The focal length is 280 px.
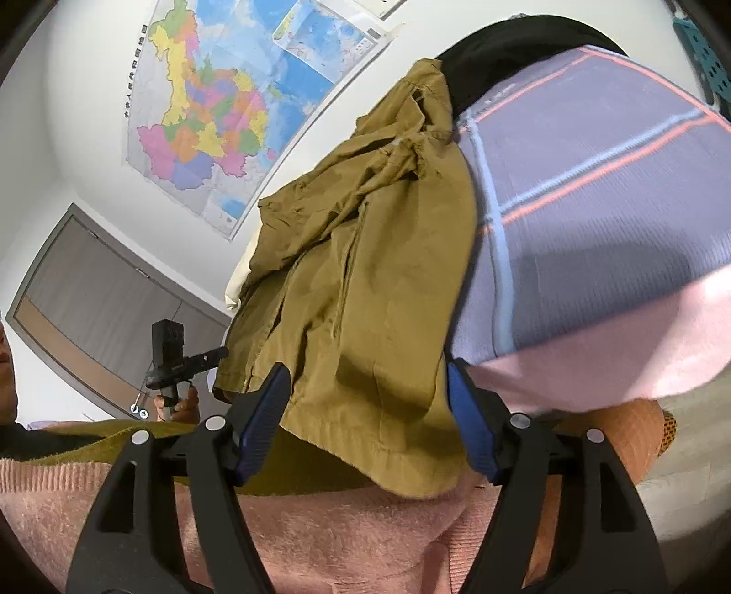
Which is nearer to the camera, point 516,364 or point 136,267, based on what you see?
point 516,364

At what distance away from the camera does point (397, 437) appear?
0.123 m

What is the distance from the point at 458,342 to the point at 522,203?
0.280 ft

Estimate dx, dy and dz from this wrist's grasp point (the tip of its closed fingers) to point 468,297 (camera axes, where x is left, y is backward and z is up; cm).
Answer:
(-5.1, -0.7, 3.6)

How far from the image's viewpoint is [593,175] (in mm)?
97

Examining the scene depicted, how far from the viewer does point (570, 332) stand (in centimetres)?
8.3

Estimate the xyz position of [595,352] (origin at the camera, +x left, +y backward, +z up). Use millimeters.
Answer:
(-86, -78, -21)

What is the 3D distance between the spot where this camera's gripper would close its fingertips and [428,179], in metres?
0.169

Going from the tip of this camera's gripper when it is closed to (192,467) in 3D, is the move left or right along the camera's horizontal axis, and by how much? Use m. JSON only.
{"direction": "left", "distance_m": 0.046}

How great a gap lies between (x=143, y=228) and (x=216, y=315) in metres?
0.735

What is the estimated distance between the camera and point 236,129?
2.042 feet

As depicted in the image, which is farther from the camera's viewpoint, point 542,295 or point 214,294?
point 214,294

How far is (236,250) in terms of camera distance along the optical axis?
1.157 metres

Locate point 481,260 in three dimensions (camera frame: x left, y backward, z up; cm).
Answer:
(-6.2, -14.1, 2.0)

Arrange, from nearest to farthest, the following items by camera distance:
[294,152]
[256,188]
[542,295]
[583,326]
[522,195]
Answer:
1. [583,326]
2. [542,295]
3. [522,195]
4. [294,152]
5. [256,188]

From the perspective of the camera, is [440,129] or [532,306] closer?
[532,306]

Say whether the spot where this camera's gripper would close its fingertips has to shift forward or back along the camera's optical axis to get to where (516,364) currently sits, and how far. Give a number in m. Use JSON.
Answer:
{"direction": "back", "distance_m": 0.026}

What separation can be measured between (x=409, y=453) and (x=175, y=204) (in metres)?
1.277

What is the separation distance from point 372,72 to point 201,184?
28.74 inches

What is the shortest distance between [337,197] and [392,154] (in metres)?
0.128

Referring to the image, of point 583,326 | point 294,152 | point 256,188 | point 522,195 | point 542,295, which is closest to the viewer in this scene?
point 583,326

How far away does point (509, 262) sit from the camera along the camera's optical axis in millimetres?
124

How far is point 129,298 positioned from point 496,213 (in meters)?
1.957

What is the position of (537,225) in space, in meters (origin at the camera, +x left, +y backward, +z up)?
(-0.085, -0.118, 0.035)

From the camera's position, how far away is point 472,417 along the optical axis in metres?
0.083

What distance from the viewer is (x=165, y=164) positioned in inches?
30.30

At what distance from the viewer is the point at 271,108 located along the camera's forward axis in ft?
1.826
